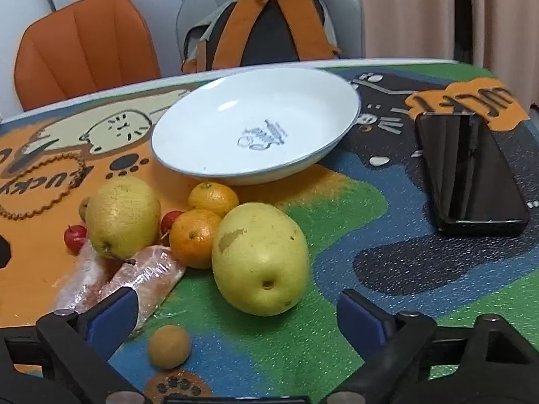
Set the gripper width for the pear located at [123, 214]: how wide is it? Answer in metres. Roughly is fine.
I'd estimate 0.06 m.
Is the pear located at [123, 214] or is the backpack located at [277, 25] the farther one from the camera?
Farther: the backpack
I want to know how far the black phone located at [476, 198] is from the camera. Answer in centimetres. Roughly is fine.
I'd say 24 cm.
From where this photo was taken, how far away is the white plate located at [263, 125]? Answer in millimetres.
The white plate located at [263, 125] sits about 398 mm away.
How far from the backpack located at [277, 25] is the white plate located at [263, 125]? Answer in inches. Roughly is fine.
18 in
